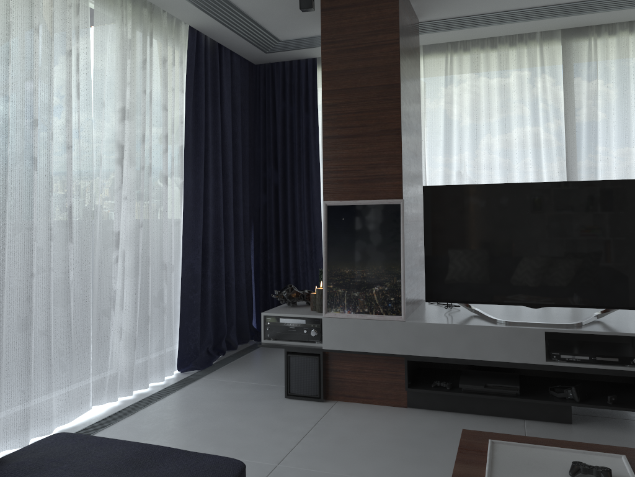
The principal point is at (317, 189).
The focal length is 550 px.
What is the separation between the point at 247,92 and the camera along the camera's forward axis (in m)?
5.02

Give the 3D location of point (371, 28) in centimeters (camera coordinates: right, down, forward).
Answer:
(33, -98, 334)

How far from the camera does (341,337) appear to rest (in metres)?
3.26

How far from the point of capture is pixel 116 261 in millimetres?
3277

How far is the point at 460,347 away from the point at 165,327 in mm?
1961

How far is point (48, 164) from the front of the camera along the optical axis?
2.86 meters

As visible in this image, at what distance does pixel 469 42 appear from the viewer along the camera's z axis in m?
4.64

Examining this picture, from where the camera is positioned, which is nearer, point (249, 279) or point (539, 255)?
point (539, 255)

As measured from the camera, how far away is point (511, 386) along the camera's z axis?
2.96 m

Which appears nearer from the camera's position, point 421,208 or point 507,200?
point 507,200

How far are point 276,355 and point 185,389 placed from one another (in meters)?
1.00

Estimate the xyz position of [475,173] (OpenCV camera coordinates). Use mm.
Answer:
(1300, -131, 4514)

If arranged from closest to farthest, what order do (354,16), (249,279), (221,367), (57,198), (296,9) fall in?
(57,198) < (354,16) < (296,9) < (221,367) < (249,279)

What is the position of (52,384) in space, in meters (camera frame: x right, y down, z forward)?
(-1.37, 1.01, 2.84)

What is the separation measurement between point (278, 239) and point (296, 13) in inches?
81.5

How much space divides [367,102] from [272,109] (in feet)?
6.23

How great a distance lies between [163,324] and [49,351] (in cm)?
96

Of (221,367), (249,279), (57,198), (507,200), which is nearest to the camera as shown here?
(57,198)

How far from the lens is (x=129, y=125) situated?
11.7 ft

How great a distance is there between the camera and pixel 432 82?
470 centimetres

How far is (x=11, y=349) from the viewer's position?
2661mm

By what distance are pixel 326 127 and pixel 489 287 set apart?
4.46ft

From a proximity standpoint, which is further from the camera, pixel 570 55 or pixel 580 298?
pixel 570 55
